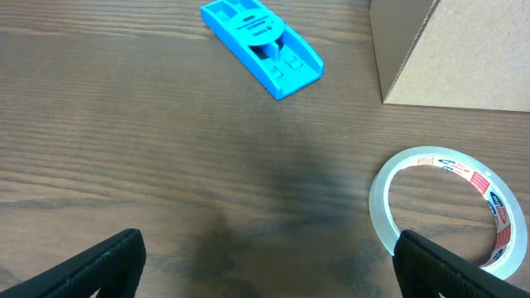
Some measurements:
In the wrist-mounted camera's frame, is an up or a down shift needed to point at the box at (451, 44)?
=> Up.
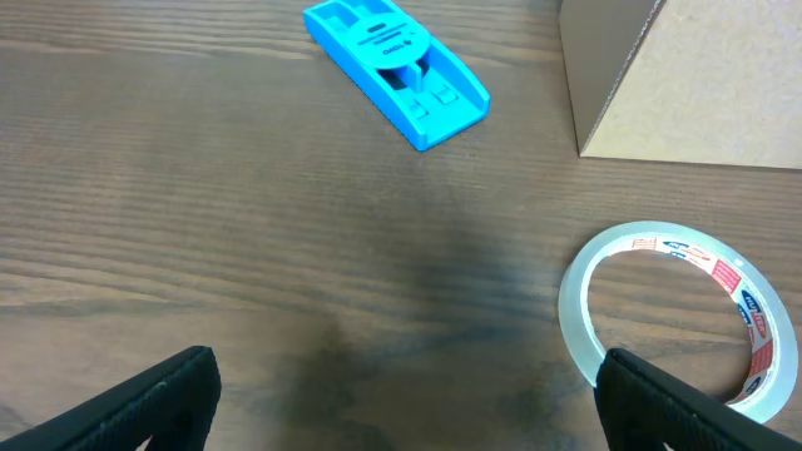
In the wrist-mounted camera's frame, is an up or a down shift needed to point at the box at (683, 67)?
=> Up.
